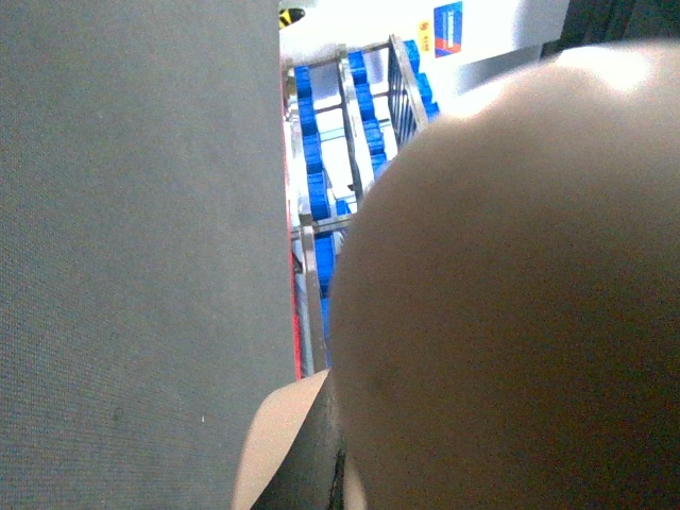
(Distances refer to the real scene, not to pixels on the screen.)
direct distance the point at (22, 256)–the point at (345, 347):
0.244 m.
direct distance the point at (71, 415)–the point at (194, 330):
0.160 m.
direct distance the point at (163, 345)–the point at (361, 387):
0.326 m.
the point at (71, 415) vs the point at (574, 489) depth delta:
0.200 m.
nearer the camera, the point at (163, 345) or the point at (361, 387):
The point at (361, 387).
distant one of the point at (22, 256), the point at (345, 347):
The point at (22, 256).
